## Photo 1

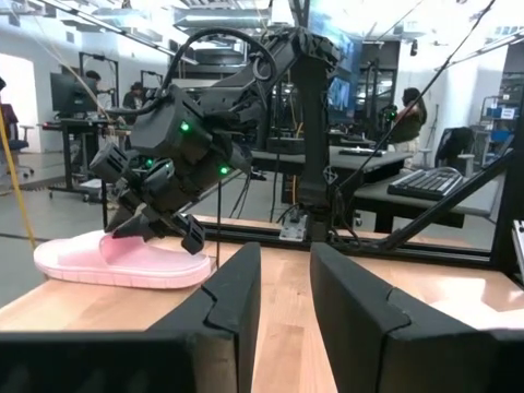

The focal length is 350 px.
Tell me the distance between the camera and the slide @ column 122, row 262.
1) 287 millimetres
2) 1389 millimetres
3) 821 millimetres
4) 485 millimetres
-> 4
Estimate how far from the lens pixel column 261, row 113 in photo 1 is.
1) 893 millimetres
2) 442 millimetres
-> 2
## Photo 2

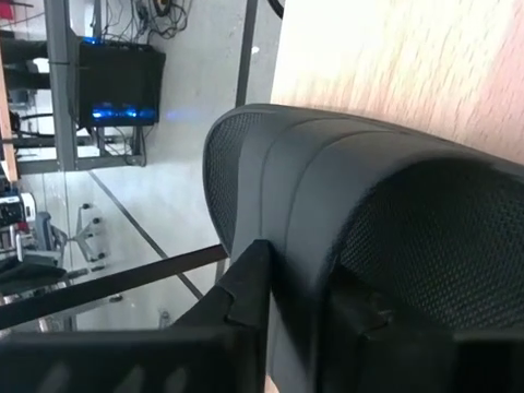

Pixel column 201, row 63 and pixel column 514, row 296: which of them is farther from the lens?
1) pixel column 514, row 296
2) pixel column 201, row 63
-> 2
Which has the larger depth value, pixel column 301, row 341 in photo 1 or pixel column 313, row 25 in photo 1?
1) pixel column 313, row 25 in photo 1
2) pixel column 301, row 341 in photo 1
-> 1
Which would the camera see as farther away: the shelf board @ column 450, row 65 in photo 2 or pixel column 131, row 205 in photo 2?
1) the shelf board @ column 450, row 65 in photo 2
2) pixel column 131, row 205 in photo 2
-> 2
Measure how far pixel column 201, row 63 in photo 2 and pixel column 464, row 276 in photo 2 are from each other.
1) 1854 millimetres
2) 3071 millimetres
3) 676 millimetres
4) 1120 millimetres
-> 1
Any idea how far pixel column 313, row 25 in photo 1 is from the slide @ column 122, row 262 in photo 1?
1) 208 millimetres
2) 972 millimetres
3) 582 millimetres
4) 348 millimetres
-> 2
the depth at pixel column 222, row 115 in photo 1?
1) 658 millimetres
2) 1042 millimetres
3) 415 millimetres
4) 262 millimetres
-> 3
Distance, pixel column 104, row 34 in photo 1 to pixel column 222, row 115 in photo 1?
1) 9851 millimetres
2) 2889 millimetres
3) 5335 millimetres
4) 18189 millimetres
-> 3
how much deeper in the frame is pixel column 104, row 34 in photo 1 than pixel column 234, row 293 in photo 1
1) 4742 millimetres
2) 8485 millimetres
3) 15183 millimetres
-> 1
